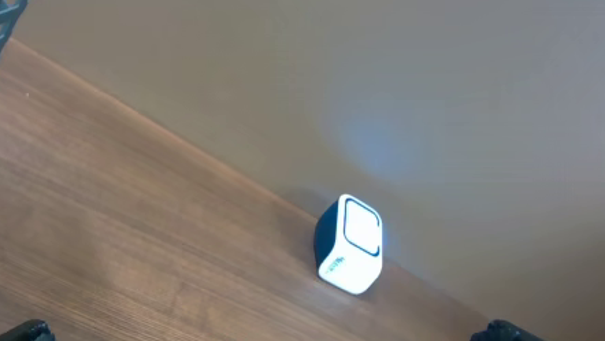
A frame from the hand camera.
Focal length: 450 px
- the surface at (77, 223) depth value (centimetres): 43.1
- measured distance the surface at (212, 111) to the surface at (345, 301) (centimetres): 34.2
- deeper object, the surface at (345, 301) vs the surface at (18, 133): surface at (345, 301)
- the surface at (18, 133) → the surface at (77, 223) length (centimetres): 13.6
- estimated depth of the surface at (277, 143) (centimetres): 70.1
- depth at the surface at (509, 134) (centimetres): 70.5
